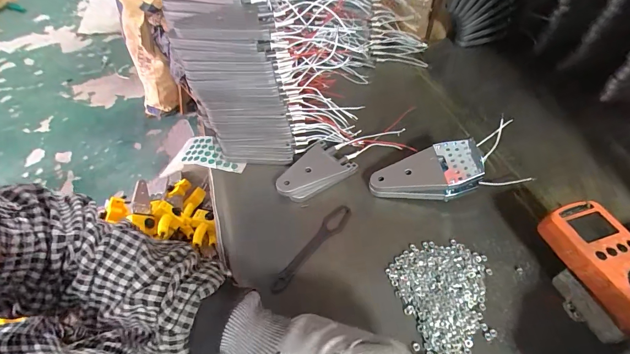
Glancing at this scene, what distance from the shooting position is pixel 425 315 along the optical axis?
0.350 m

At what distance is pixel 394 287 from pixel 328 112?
0.832 ft

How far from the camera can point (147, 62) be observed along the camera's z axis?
1723 millimetres

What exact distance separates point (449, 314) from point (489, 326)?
4.4 cm

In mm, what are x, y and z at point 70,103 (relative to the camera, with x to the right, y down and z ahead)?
(-1647, -499, 2233)

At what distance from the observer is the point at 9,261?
25.6 centimetres

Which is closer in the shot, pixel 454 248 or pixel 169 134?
pixel 454 248

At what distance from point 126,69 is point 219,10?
7.772 feet

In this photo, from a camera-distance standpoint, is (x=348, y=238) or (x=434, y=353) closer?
(x=434, y=353)

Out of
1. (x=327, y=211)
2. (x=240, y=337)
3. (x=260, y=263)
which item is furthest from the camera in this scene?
(x=327, y=211)

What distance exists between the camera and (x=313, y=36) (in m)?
0.386

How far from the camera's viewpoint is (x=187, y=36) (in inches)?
14.28

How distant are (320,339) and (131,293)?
171 millimetres

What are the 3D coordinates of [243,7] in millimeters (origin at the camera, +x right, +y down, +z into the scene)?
(-83, -198, 386)

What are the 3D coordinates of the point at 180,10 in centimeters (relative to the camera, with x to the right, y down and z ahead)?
(-16.8, -21.0, 41.5)

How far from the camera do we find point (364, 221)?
0.435 meters

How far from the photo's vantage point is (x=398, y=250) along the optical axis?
0.405 metres

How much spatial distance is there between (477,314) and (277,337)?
8.73 inches

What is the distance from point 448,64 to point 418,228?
420 millimetres

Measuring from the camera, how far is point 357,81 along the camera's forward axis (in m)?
0.632

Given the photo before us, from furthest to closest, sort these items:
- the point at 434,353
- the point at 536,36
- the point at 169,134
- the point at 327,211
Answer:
the point at 169,134 → the point at 536,36 → the point at 327,211 → the point at 434,353

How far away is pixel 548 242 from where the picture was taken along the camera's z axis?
0.361 metres

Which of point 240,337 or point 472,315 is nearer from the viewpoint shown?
point 240,337
